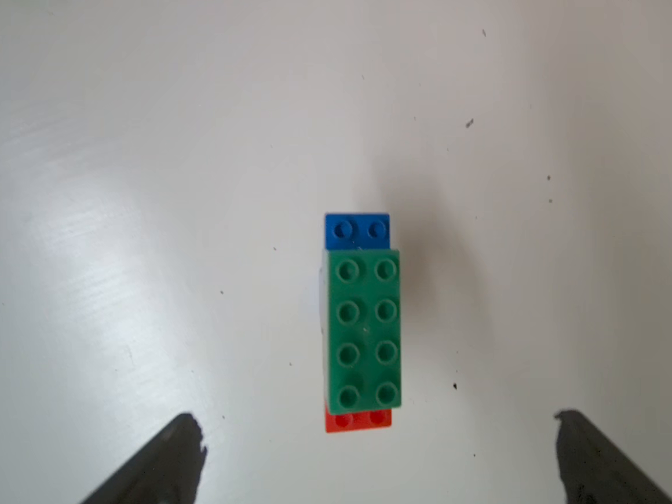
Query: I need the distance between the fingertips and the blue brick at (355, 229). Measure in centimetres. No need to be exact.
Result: 8 cm
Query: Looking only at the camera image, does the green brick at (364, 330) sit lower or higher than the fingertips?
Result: higher
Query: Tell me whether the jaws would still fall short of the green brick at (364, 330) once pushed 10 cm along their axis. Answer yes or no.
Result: no
